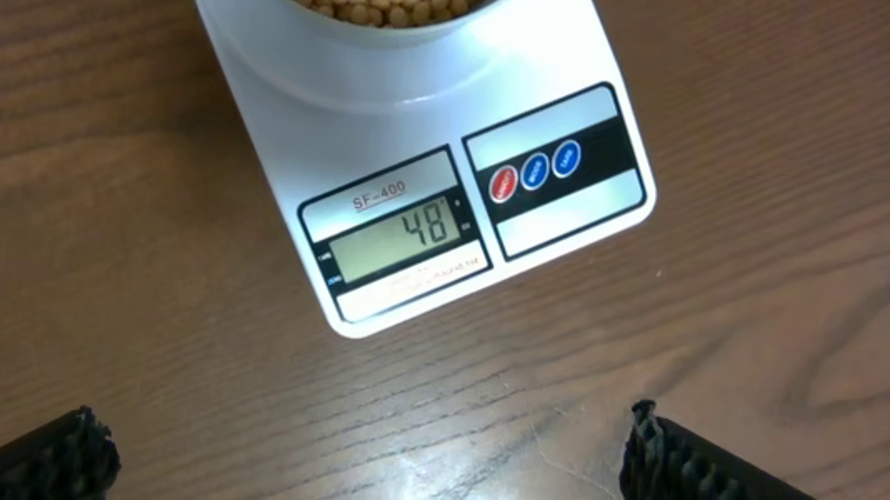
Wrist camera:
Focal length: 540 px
Q1. How do I reposition the tool tip sideways and up or down so it's aimed at the scale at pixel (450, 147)?
a) 3.3 cm to the left, 1.5 cm up
b) 3.3 cm to the right, 1.5 cm up
A1. b) 3.3 cm to the right, 1.5 cm up

Q2. Would the hand remain short of the scale following a 32 cm forward move along its axis?
a) No
b) Yes
A2. a) No

